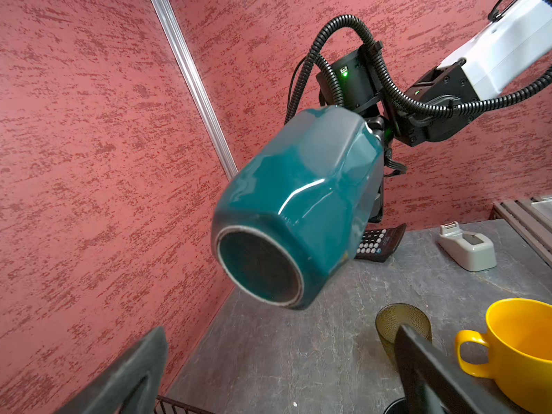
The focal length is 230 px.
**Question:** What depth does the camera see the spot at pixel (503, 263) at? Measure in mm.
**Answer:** 453

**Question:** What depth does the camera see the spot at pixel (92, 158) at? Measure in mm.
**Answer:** 455

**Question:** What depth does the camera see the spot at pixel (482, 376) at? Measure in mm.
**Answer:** 302

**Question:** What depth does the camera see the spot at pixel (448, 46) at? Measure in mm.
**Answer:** 518

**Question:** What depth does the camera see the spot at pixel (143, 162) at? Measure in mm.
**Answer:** 549

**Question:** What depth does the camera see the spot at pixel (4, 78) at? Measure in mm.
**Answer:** 364

